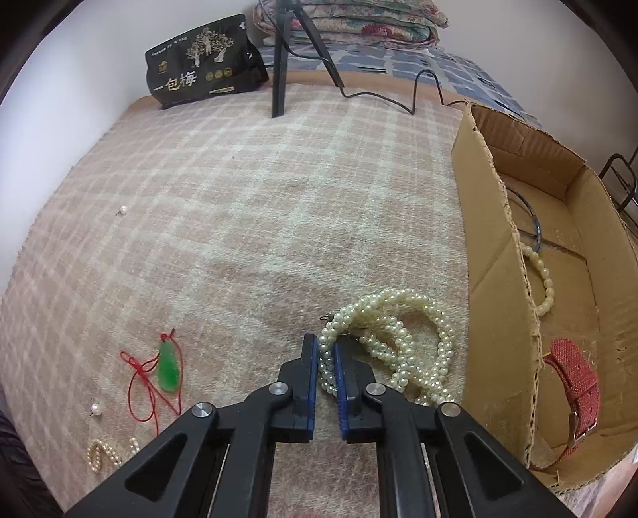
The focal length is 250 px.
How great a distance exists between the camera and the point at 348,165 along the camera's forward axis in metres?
0.19

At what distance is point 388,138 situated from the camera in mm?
211

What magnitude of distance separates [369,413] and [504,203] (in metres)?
0.10

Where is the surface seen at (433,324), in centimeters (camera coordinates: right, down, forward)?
(6.2, 2.6, 12.3)

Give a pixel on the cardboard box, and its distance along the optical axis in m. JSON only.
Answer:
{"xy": [495, 255], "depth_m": 0.097}

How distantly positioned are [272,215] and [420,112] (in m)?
0.25

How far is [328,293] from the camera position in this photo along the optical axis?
135 millimetres

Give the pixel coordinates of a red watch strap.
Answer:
[574,378]

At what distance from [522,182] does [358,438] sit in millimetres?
265

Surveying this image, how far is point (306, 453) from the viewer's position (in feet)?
0.32

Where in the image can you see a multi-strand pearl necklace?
(393, 339)

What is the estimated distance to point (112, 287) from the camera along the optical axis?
0.14m

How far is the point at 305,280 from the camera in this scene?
13.9cm

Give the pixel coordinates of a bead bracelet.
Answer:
(544, 279)

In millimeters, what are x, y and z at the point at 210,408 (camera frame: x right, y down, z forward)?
(-35, 42, 64)

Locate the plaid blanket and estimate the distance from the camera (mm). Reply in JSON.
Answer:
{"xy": [239, 222], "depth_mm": 163}

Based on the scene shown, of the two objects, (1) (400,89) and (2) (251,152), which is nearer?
(2) (251,152)

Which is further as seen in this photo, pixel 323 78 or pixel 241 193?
pixel 323 78

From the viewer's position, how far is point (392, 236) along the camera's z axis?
151 millimetres

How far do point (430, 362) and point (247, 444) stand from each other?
99 mm

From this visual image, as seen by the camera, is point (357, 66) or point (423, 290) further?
point (357, 66)

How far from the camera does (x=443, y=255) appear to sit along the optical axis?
14.3cm
